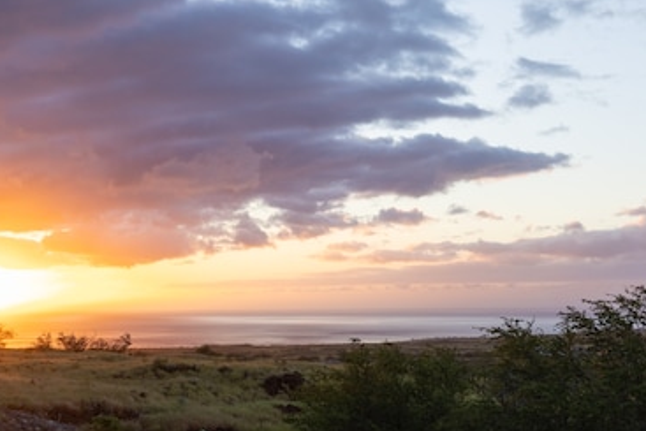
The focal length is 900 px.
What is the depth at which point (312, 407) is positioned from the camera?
3141cm

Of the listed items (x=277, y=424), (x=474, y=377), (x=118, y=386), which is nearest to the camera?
(x=474, y=377)

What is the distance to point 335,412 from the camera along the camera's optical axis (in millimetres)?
30251

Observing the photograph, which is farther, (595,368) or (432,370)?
(432,370)

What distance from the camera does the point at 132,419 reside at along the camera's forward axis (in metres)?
37.5

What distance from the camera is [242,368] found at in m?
67.8

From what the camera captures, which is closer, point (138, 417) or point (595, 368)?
point (595, 368)

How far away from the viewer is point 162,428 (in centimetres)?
3654

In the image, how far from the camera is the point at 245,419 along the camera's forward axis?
41042 millimetres

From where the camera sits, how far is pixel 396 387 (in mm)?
30293

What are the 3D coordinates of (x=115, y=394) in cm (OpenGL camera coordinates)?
(-985, -852, -4304)

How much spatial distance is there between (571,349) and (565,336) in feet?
1.17

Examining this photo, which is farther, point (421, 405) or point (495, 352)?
point (421, 405)

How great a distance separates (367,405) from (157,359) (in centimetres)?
4508

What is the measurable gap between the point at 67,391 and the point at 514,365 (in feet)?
82.7

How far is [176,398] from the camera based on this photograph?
46.0 meters

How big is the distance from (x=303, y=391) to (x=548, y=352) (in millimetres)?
11845

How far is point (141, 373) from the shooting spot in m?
61.7

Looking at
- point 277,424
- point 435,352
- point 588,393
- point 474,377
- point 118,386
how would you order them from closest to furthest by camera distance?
1. point 588,393
2. point 474,377
3. point 435,352
4. point 277,424
5. point 118,386

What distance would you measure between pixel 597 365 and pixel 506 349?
2.43m

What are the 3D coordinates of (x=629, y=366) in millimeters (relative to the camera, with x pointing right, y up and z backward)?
(7273, -3597, -21431)

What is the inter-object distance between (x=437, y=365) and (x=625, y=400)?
1022 cm

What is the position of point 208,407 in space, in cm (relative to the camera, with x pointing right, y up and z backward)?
(-551, -925, -4368)
